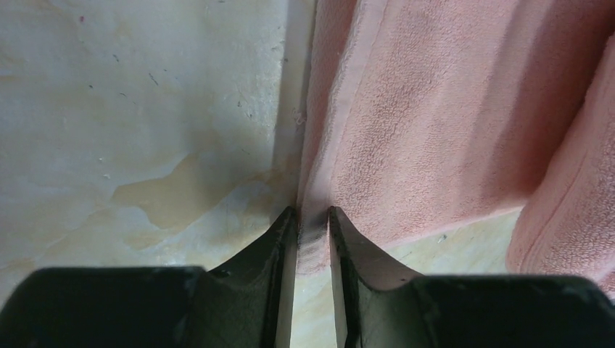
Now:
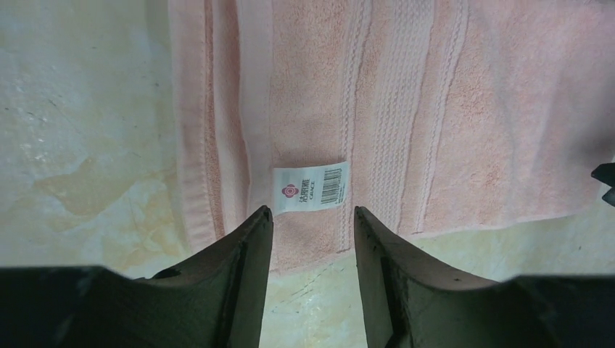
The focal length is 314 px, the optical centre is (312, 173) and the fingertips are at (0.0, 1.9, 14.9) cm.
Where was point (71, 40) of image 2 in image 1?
out of view
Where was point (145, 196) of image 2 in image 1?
[245, 199]
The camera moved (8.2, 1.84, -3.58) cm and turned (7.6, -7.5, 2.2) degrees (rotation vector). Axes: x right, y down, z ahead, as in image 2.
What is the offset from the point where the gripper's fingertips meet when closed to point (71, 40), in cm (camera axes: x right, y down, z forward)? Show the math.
In image 1: out of view, so can't triangulate
Depth by eye ≈ 13.7 cm
Right of the camera ≈ -10.7 cm
Down from the camera ≈ -5.9 cm
Offset = (right, down, depth) − fingertips = (-10.7, -5.9, 13.7) − (0.0, 1.9, 14.9) = (-10.7, -7.8, -1.2) cm
Would the fingertips close on that exact spot? no
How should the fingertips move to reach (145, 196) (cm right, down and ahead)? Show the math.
In image 1: (245, 199)
Lens distortion: small
With the camera's turn undone = (245, 199) rotated by (-7.6, 7.5, -2.2) degrees = (288, 243)
Disparity in x = 288 − 145 = 143 px
Pixels from centre = 288 − 312 = -24 px
Depth = (focal length × move right − pixels from centre × move ahead) / disparity = (314 × 8.2 − (-24) × (-3.58)) / 143 = (2574.8 − 85.92) / 143 = 2488.88 / 143 = 17.4 cm
Right of the camera = (x − centre x) × depth / focal length = (145 − 312) × 17.4 / 314 = -9.3 cm
Down from the camera = (y − centre y) × depth / focal length = (196 − 173) × 17.4 / 314 = 1.3 cm
Offset = (right, down, depth) − fingertips = (-9.3, 1.3, 17.4) − (0.0, 1.9, 14.9) = (-9.3, -0.6, 2.5) cm
Would the fingertips close on that exact spot? no
